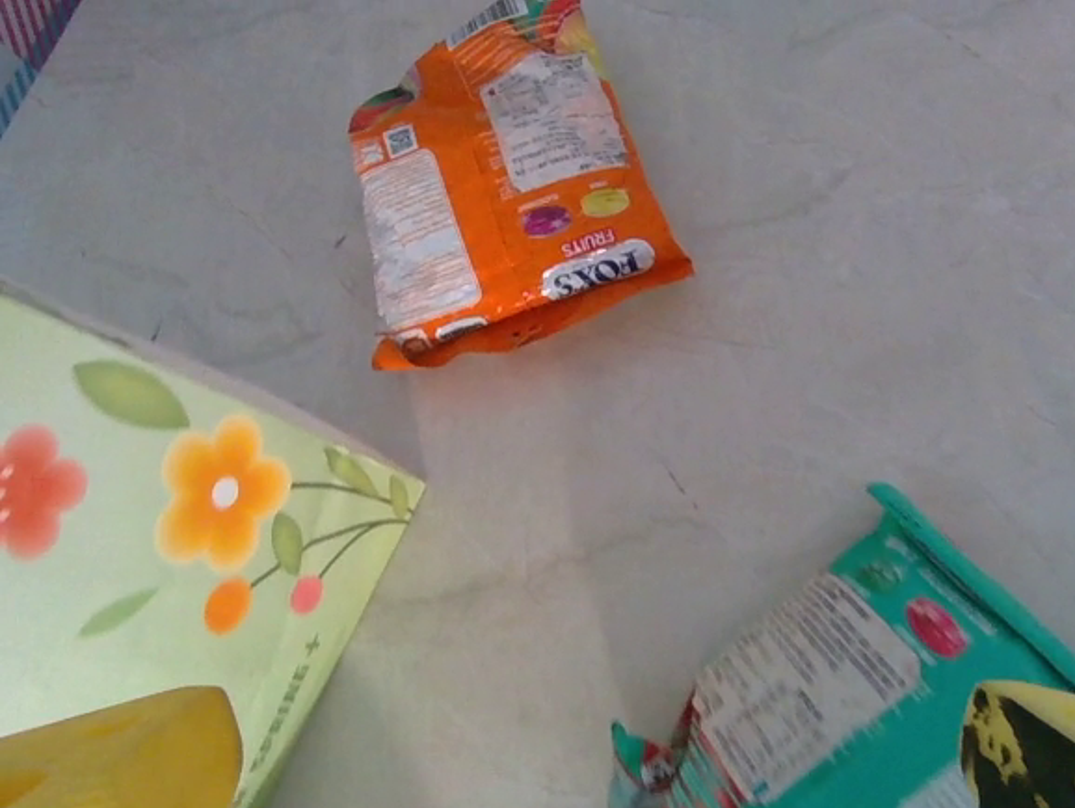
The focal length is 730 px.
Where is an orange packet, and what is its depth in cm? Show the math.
Position in the image: (503, 175)
Edges: (369, 233), (624, 124)
Size in the image = sqrt((624 - 369)^2 + (233 - 124)^2) = 277 px
Actual size: about 11.0 cm
Distance = focal length * actual size / size in the image = 730 * 11.0 / 277 = 29.0 cm
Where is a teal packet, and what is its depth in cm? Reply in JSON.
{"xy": [819, 743], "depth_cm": 19.1}
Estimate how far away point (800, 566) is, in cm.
24.7
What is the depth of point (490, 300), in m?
0.283
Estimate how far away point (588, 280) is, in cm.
28.1
